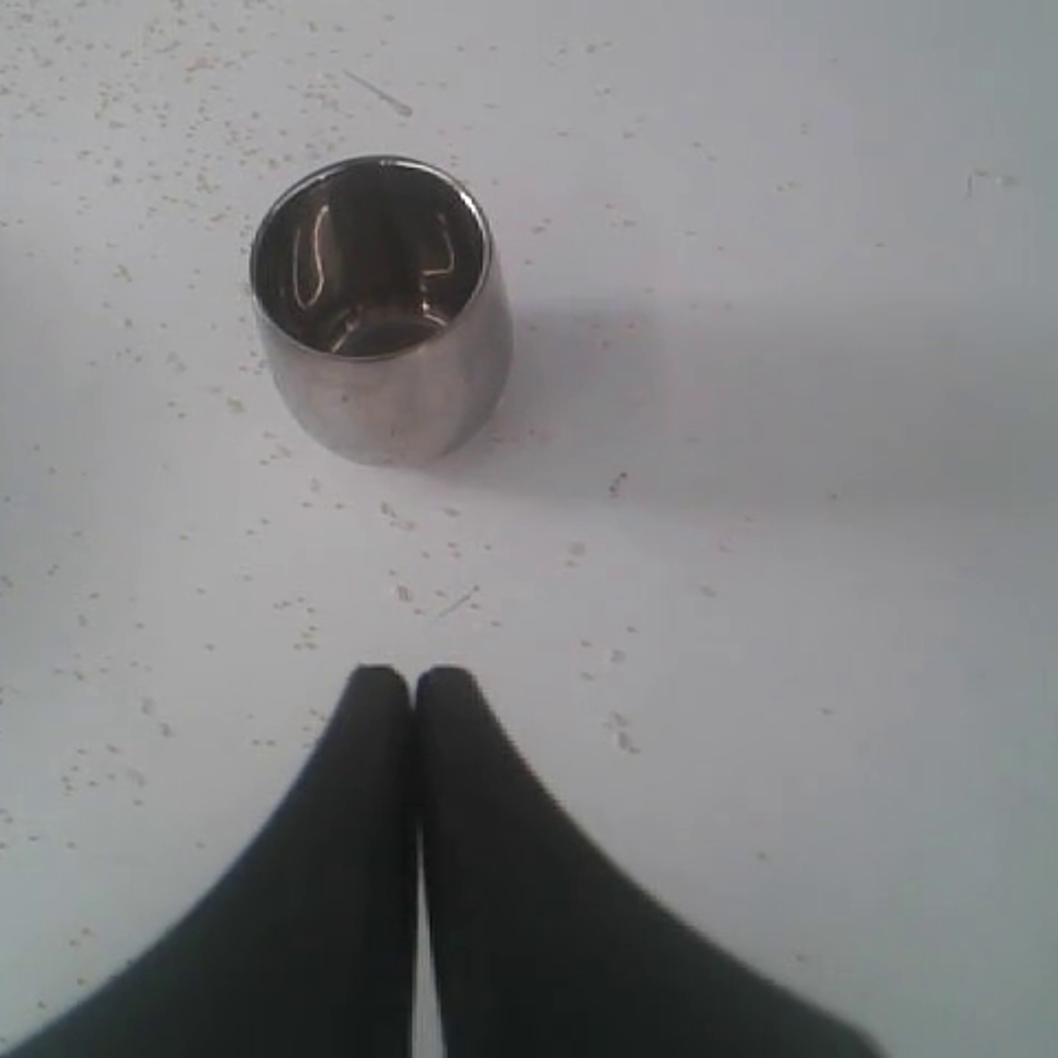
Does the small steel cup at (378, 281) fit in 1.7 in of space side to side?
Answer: Nope.
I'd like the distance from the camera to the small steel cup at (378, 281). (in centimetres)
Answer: Approx. 35.5 cm.
